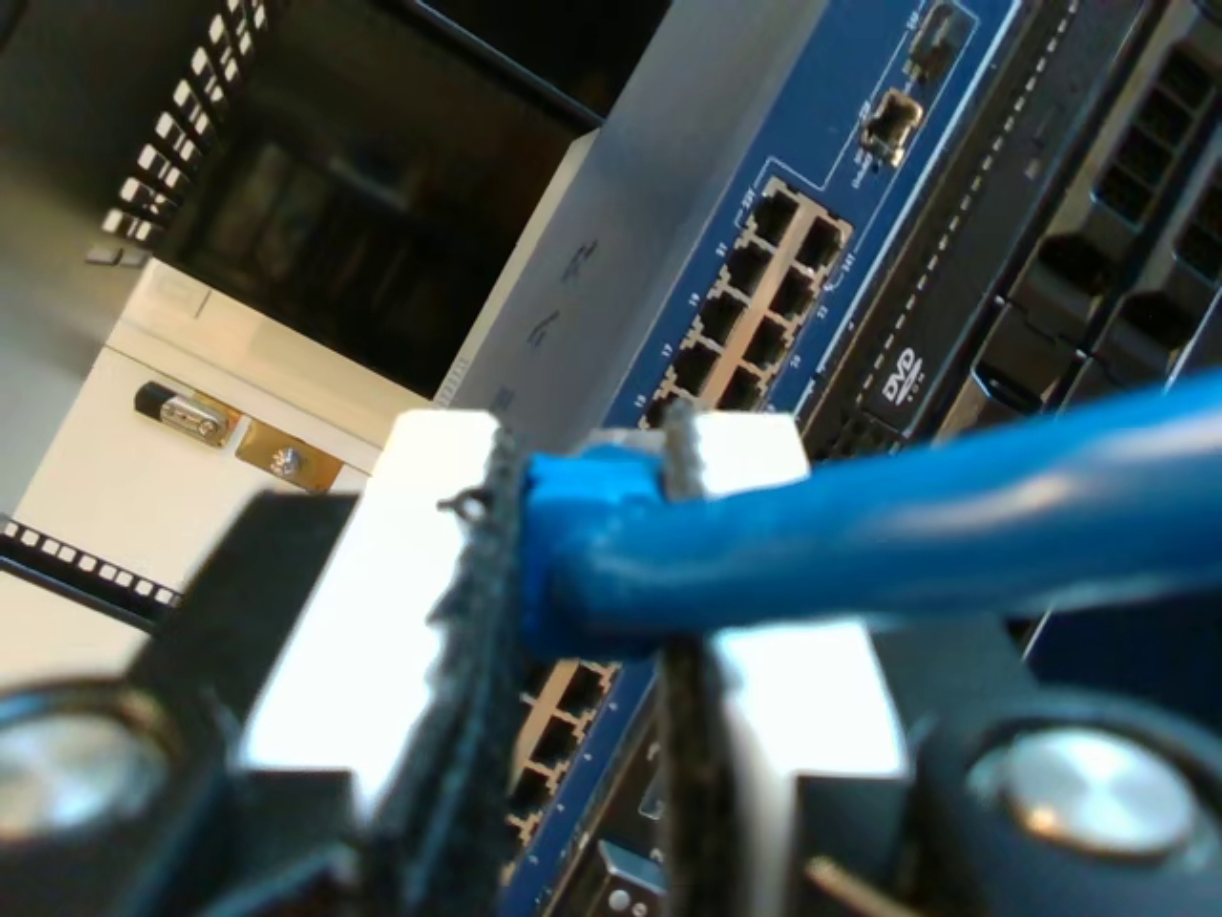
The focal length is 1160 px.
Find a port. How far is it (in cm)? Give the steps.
Location: (888, 128)
Edge pixels: (875, 155), (908, 98)
Span in the image = sqrt((908 - 875)^2 + (155 - 98)^2) = 66 px
Physical span: about 1.6 cm
Distance from the camera = focal length * physical span / span in the image = 1160 * 1.6 / 66 = 28.1 cm
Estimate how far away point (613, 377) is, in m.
0.289
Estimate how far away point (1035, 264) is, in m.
0.296
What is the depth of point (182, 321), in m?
2.676
